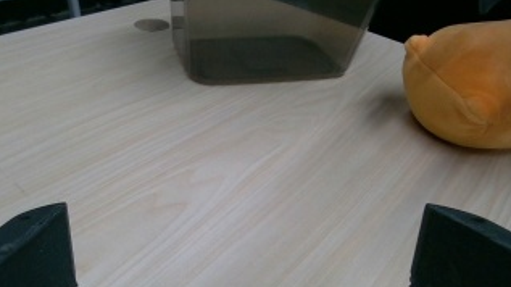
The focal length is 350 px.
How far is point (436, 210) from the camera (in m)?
0.084
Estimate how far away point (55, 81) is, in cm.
36.7
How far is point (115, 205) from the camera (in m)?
0.250
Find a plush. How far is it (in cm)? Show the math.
Pixel: (477, 65)
Opposite edges: (477, 23), (477, 147)
Size in the image = 147 - 23 = 124 px
True size: about 10.4 cm
Depth = focal length * true size / size in the image = 350 * 10.4 / 124 = 29.4 cm
